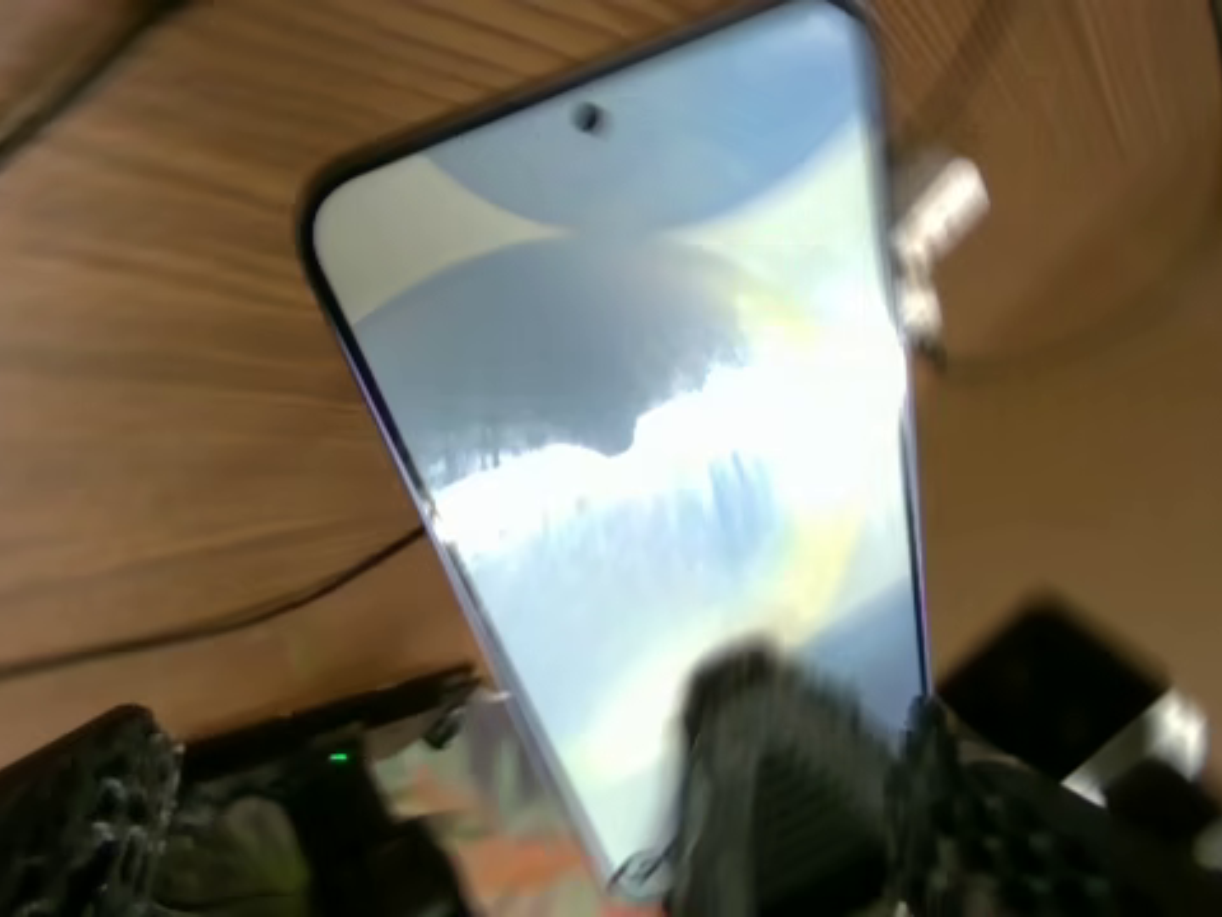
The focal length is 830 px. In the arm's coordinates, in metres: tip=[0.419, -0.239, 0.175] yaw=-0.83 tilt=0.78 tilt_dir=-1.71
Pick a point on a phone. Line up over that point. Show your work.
Phone: pixel (599, 263)
Where the gripper would land: (407, 543)
Error right in the image ≈ 0.034 m
Error up in the image ≈ 0.026 m
Image right, in the arm's axes = (cos(yaw), sin(yaw)) = (cos(-0.83), sin(-0.83)) = (0.675, -0.738)
Image up, in the arm's axes = (-sin(yaw), cos(yaw)) = (0.738, 0.675)
Move = error right · image right + error up · image up = 0.034 · (0.675, -0.738) + 0.026 · (0.738, 0.675) = (0.042, -0.008) m
Target = tip + move = (0.419, -0.239) + (0.042, -0.008) = (0.461, -0.247) m
Length of the move = √(0.042² + (-0.008)²) = 0.043 m
Lined up already (within 0.02 m)? 0.043 ≥ 0.02, so no
